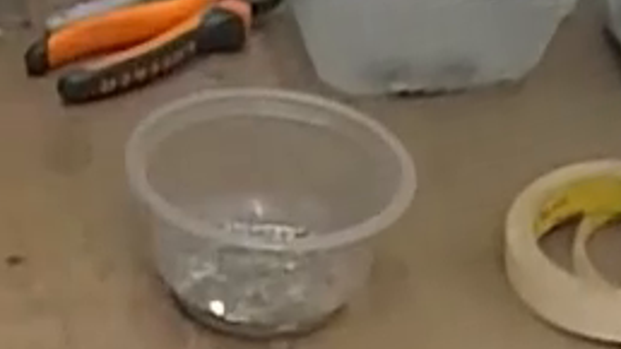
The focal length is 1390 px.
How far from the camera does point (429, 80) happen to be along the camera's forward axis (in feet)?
2.399

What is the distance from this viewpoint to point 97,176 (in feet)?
2.064

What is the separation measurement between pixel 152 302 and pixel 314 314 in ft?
0.218

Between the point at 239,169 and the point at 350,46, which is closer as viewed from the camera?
the point at 239,169

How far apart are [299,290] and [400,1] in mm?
176

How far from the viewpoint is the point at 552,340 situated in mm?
577

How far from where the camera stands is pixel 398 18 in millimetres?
692

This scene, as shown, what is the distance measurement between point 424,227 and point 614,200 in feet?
0.293

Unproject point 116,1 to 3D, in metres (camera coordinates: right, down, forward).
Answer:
(-0.106, -0.094, 0.758)

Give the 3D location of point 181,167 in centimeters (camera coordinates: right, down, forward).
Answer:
(-5.5, -0.3, 60.1)

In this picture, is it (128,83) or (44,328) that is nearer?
(44,328)

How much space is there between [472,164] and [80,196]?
0.597 ft

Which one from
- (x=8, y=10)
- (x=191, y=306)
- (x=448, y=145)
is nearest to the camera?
(x=191, y=306)

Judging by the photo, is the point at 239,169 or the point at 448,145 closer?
the point at 239,169

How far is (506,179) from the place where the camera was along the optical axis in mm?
639

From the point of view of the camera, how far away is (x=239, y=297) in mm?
568

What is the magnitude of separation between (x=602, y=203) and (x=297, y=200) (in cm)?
14.1

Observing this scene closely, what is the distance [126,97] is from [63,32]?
56 millimetres

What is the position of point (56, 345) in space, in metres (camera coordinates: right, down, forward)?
(-0.101, 0.068, 0.560)

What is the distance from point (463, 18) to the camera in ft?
2.268

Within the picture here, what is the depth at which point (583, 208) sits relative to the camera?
0.635 metres

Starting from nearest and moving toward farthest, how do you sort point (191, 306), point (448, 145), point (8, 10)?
point (191, 306) < point (448, 145) < point (8, 10)

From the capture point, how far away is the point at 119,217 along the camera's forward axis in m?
0.596
